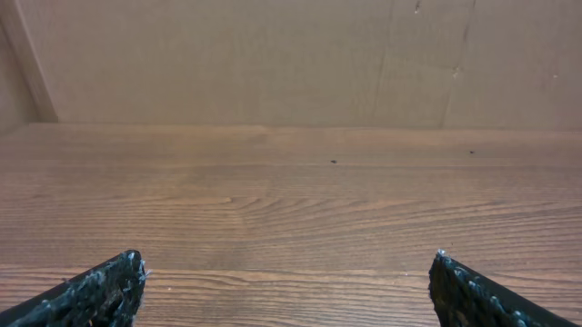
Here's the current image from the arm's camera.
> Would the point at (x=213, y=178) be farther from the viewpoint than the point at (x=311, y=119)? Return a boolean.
false
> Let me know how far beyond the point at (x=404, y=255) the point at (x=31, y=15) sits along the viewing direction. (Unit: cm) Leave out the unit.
21
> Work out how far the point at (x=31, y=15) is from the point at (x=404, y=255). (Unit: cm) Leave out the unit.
73
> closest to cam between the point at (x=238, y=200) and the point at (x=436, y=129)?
point at (x=238, y=200)
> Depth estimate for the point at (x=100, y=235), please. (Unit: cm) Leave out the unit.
34
